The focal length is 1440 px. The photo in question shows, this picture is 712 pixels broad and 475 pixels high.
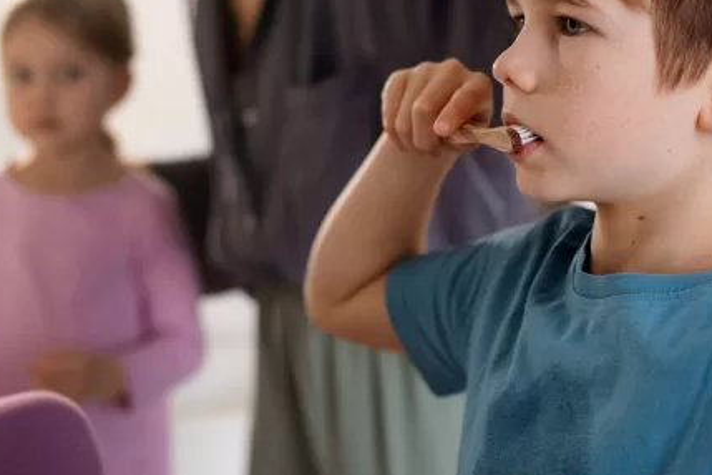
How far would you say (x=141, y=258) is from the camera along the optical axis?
152 centimetres

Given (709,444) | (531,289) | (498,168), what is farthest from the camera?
(498,168)

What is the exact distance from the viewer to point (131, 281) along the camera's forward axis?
1.51 meters

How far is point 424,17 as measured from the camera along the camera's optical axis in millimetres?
1081

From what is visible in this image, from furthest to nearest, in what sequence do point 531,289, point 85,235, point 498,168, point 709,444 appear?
1. point 85,235
2. point 498,168
3. point 531,289
4. point 709,444

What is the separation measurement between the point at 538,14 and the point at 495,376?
187 mm

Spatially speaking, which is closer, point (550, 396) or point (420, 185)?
point (550, 396)

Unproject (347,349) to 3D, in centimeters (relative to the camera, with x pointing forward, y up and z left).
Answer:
(121, -9, 1)

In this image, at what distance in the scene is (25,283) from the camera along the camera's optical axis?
1.51 meters

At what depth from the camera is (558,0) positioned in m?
0.68

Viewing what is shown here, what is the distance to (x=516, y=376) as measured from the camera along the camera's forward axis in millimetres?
721

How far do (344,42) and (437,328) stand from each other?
37 centimetres

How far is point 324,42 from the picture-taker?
3.85ft

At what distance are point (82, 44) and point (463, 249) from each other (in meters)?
0.85

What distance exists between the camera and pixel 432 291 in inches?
32.6

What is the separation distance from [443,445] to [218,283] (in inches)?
16.8

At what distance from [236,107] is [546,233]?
21.5 inches

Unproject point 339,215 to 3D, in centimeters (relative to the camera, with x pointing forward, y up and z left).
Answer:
(88, 1, 1)

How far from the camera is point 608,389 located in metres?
0.67

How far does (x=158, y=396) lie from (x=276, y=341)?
25 cm

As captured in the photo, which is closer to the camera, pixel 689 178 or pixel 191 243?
pixel 689 178

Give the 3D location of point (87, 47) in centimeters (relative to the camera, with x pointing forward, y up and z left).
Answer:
(157, 21, 30)

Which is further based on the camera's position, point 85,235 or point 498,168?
point 85,235
